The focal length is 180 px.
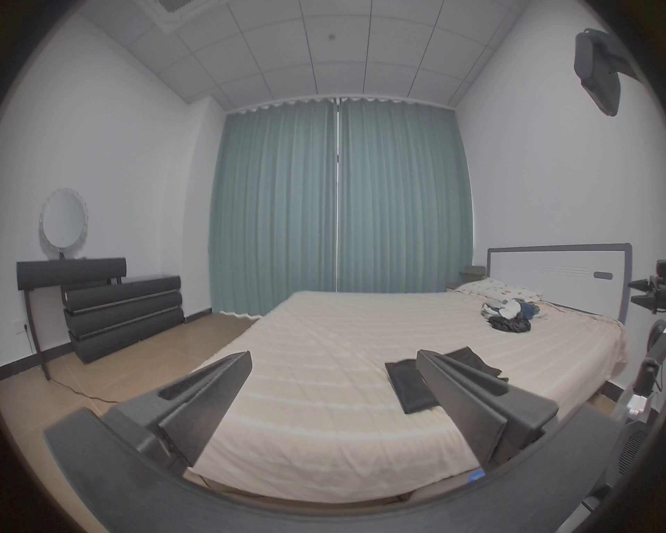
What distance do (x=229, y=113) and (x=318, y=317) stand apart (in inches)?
121.97

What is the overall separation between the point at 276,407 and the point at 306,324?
52.5cm

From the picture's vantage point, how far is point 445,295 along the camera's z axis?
4.745 feet

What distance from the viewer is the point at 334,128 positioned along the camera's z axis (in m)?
1.88

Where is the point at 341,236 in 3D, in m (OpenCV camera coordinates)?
(0.103, -0.327, 1.955)

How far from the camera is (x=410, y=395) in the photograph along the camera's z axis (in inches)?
13.41

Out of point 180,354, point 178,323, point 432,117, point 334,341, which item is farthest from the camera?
point 432,117

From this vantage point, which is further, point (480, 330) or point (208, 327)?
point (208, 327)

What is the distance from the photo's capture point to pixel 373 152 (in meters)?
1.88

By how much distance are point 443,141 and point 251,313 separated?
3.29 meters

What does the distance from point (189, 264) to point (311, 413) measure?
6.980ft

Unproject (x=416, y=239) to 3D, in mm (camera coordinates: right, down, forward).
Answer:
(947, -307, 1913)

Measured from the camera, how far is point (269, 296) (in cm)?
203.6

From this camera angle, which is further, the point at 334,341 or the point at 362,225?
the point at 362,225

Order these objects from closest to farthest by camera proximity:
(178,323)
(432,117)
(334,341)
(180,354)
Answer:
(334,341)
(180,354)
(178,323)
(432,117)

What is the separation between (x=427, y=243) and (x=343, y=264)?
3.313 ft

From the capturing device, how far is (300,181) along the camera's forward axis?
194.0 centimetres

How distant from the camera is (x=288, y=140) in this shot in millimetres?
1919

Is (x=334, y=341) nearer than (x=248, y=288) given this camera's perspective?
Yes

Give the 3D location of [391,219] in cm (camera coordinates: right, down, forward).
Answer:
(65.8, -53.0, 191.4)

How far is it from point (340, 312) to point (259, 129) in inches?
97.52

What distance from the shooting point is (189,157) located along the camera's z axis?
152.1cm

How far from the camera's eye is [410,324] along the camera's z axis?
83.1cm
